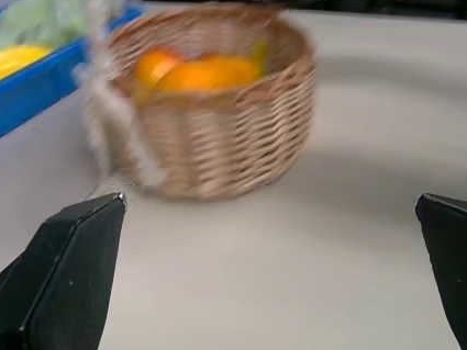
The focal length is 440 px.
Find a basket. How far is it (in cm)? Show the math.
Location: (220, 144)
Edge pixels: (88, 102), (312, 102)
Apparent size = 312 − 88 = 224 px
Actual size ≈ 18.6 cm
Distance = focal length × actual size / apparent size = 440 × 18.6 / 224 = 36.5 cm
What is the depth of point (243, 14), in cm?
46.0
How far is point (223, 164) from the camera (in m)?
0.35
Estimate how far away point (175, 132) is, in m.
0.34
